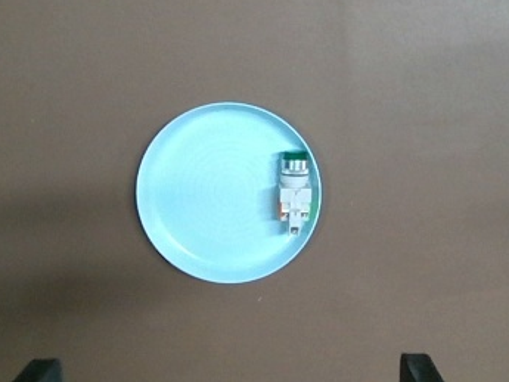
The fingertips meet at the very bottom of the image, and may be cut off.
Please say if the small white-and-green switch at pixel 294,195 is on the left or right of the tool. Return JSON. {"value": "right"}
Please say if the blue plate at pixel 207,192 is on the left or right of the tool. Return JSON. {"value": "left"}
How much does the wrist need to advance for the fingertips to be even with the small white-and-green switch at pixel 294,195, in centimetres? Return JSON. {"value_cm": 38.9}
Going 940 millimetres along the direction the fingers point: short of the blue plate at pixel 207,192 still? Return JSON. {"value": false}
